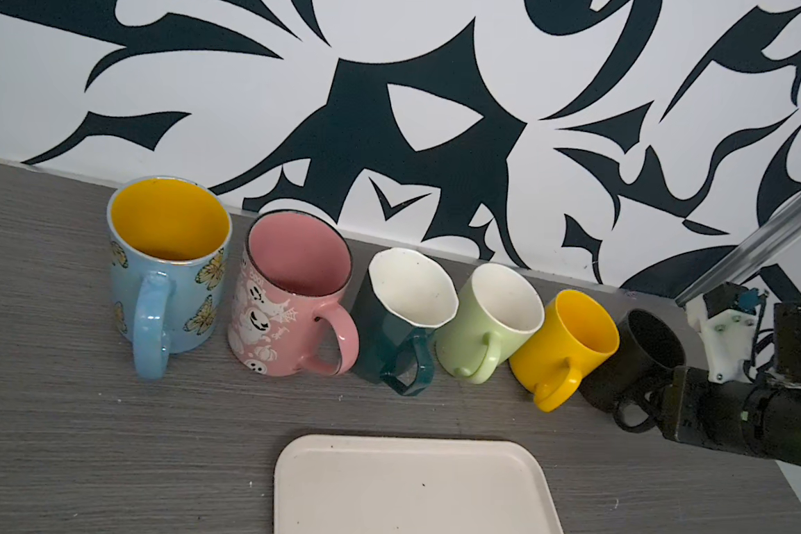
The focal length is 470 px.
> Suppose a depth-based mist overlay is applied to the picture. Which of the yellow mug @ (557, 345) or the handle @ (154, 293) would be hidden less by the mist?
The handle.
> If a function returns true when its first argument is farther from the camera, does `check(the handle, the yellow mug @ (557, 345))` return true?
No.
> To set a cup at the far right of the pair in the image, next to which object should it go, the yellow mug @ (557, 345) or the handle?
The yellow mug.
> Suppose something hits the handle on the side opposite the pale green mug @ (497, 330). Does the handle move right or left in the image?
Right.
